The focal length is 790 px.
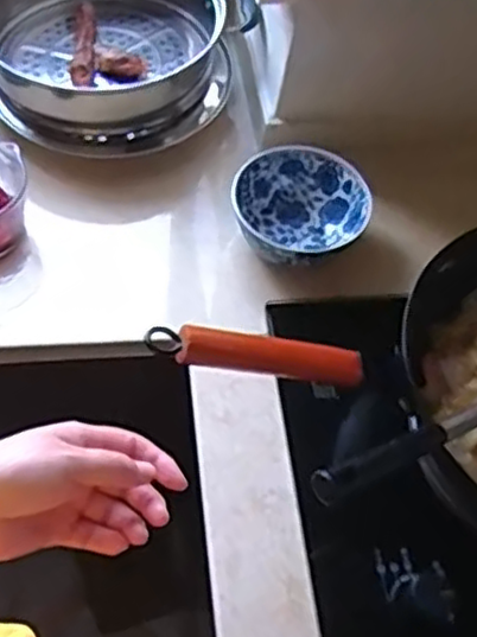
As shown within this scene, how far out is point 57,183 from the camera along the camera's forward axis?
0.911 m

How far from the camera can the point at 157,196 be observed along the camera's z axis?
99.9 centimetres

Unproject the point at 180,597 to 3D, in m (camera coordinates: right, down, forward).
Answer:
(-0.098, 0.472, 1.317)

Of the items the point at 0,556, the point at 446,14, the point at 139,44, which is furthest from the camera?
the point at 139,44

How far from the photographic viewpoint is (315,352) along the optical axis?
24.67 inches

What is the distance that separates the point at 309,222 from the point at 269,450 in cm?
27.7

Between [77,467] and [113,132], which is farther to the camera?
[113,132]

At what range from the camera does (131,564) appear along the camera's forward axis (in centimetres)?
135.7

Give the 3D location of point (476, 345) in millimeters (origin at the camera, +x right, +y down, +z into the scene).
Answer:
(212, 25, 729)

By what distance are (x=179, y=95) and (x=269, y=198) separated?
16.6 centimetres

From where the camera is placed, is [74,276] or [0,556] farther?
[74,276]

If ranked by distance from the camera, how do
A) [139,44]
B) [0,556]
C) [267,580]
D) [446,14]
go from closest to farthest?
1. [0,556]
2. [267,580]
3. [446,14]
4. [139,44]

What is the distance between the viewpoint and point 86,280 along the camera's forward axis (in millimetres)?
1101

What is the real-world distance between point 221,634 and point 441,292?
36.2 cm

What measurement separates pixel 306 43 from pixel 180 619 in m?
0.926

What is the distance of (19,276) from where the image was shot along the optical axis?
2.876 feet

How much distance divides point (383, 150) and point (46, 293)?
457mm

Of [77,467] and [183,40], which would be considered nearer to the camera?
[77,467]

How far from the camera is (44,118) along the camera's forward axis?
2.971 feet

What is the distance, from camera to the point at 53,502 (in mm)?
432

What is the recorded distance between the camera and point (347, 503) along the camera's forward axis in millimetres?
862

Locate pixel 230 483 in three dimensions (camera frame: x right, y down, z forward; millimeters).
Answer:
(-8, 155, 738)

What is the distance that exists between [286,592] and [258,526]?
64mm
